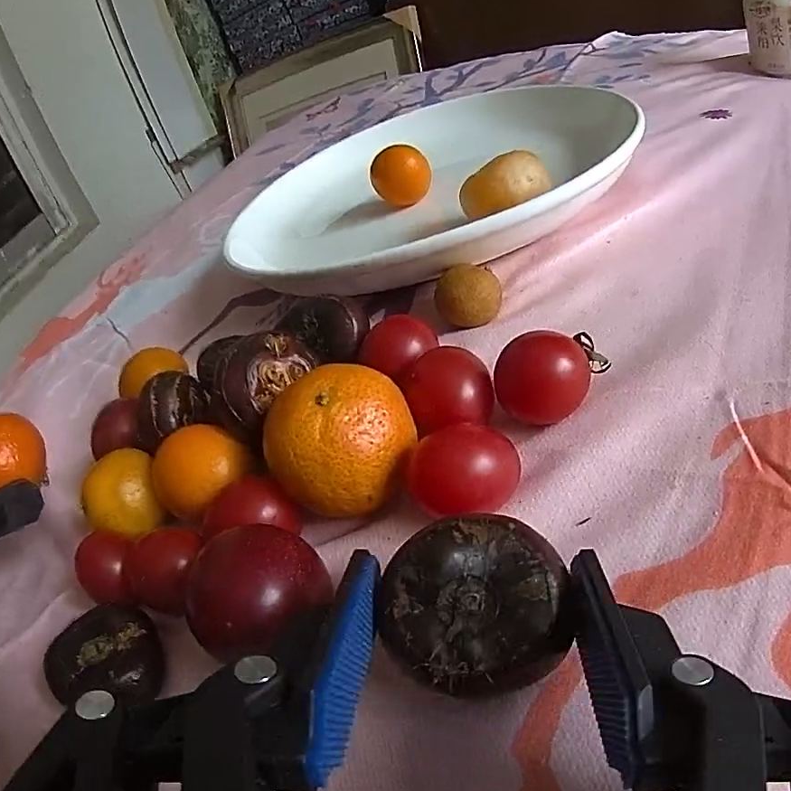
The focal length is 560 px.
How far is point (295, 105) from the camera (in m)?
1.287
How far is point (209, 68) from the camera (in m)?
1.306
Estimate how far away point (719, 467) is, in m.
0.145
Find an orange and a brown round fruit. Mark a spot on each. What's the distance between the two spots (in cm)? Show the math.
Orange: pixel (4, 453), depth: about 16.4 cm
Brown round fruit: pixel (467, 294), depth: about 21.4 cm
Offset across the image: about 19.7 cm
Depth offset = 21.4 - 16.4 = 5.0 cm
Distance = sqrt(offset across the image^2 + depth offset^2) = sqrt(19.7^2 + 5.0^2) = 20.3 cm
